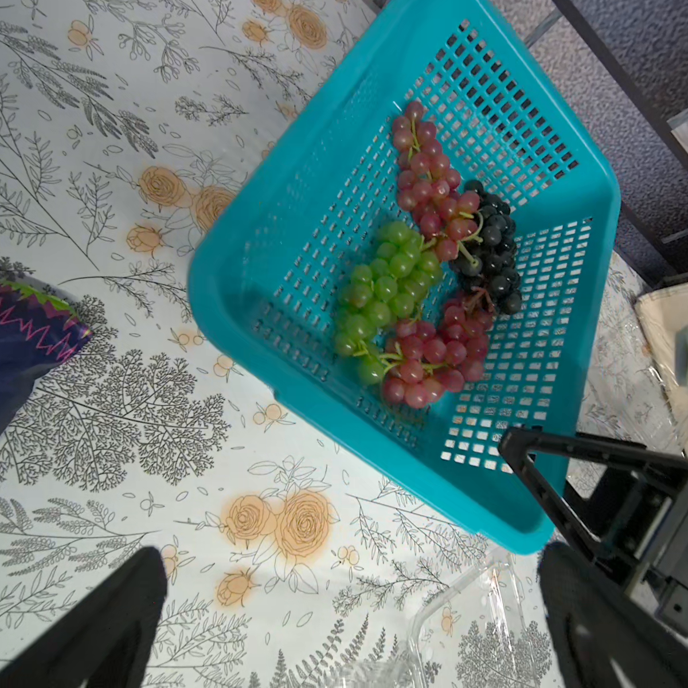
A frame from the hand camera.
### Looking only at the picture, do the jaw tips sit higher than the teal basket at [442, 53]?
no

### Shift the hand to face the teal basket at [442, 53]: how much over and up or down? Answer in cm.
right 8.4; up 14.6

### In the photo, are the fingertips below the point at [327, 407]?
yes

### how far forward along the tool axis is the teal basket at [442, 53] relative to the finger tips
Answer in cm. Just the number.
34.5

